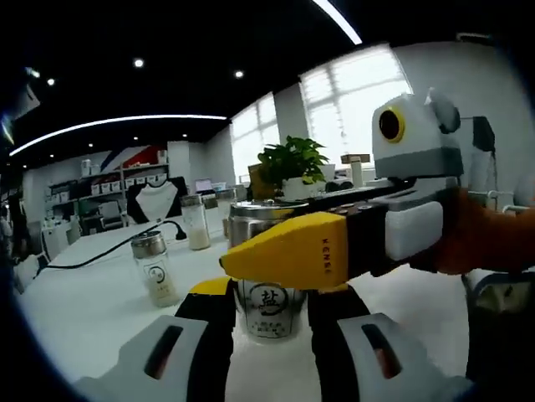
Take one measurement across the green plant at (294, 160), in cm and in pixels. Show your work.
Physical size ~ 36.6 cm
Endpoints: (261, 166), (324, 156)
Size in the image = sqrt((324 - 261)**2 + (166 - 156)**2) = 64 px
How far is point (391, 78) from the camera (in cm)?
147.3
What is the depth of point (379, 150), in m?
0.122
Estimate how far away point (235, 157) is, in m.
4.307
